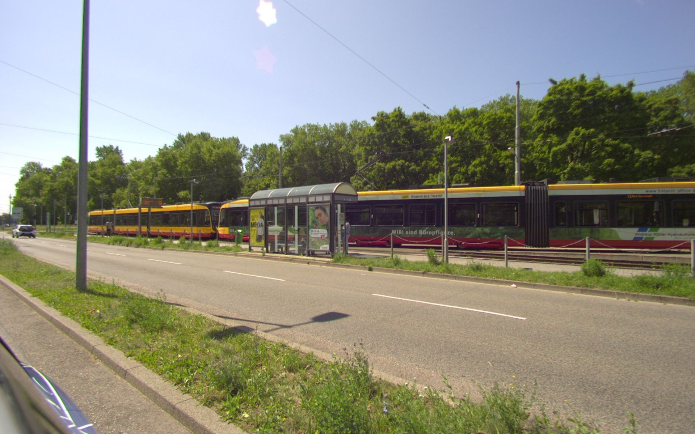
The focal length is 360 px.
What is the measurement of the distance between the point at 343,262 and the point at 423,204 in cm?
859

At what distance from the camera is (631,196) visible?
17.1m

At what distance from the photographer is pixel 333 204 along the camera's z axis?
1419 centimetres

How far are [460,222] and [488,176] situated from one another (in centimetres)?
2125

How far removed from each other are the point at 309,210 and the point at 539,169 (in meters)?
33.8

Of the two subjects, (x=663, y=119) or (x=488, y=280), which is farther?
(x=663, y=119)

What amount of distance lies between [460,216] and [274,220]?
9846 millimetres

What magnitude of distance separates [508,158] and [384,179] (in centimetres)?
1444

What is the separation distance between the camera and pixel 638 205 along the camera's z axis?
18.9 m

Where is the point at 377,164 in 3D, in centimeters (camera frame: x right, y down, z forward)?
(416, -596, 4289)

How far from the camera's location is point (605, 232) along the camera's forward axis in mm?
17094

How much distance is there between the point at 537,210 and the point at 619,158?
1045 inches

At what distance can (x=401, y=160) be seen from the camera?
4307 cm

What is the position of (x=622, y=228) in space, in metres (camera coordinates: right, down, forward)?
(13.18, 0.58, 16.96)

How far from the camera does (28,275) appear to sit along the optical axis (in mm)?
9645

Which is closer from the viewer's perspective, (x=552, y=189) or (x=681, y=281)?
(x=681, y=281)

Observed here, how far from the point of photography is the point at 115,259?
52.1ft

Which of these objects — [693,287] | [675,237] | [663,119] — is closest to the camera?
[693,287]

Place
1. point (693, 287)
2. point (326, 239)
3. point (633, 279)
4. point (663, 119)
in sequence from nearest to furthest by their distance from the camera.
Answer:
point (693, 287) → point (633, 279) → point (326, 239) → point (663, 119)

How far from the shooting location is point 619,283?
807 cm

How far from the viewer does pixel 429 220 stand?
22.5 m

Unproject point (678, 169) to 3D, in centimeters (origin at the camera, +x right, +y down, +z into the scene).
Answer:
(3244, -437, 3484)

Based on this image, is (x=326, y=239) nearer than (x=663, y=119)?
Yes
